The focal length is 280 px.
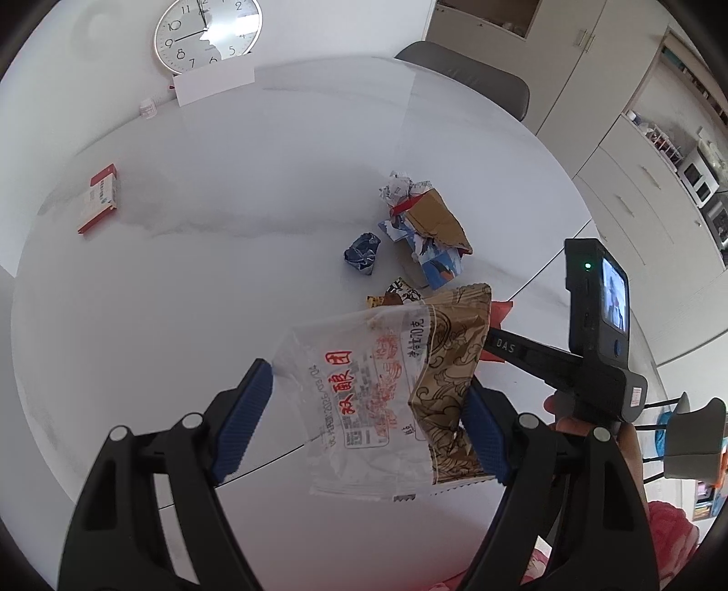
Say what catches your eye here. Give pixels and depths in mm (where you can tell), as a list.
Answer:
- grey chair [468, 84]: 657 mm
- white card [214, 84]: 427 mm
- white round table [182, 282]: 264 mm
- wall clock [207, 34]

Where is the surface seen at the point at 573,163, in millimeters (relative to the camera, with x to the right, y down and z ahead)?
(1437, -891, 1311)

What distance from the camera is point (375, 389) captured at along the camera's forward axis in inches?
3.97

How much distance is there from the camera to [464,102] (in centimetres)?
55.9

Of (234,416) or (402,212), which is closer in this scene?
(234,416)

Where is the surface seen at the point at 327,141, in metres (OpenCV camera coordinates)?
(-0.051, -0.244, 0.392)

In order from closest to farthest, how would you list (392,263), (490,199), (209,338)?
(209,338), (392,263), (490,199)

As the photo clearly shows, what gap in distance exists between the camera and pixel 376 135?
0.42 m

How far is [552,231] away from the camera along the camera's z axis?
15.19 inches

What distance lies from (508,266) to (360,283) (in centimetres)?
20.3

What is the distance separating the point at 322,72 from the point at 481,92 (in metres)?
0.51

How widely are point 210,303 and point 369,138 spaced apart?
1.154 feet

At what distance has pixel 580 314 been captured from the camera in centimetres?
13.0

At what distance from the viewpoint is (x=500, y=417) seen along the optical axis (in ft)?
0.24

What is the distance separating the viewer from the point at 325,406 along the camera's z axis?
0.11 metres

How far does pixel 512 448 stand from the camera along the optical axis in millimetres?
62

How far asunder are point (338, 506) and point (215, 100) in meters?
0.72

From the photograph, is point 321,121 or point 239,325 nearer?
point 239,325
